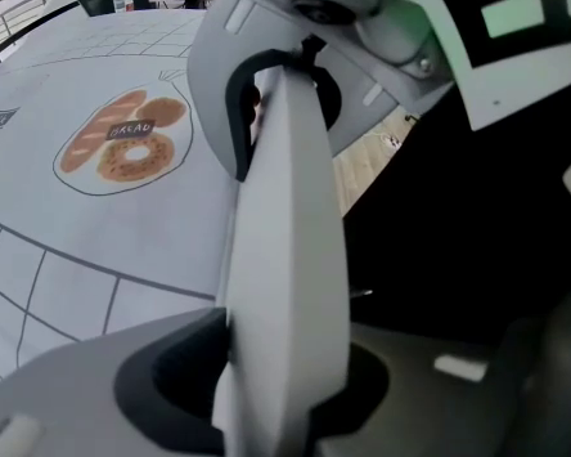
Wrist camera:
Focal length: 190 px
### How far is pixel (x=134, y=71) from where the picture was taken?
approximately 0.160 metres

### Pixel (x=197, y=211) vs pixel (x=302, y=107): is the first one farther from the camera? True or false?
true

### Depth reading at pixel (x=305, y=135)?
approximately 0.062 metres

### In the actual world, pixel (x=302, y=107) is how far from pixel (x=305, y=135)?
approximately 0.016 metres

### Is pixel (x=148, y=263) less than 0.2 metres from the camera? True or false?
true

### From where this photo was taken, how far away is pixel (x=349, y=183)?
approximately 1.243 metres

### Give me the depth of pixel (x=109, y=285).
approximately 0.091 metres

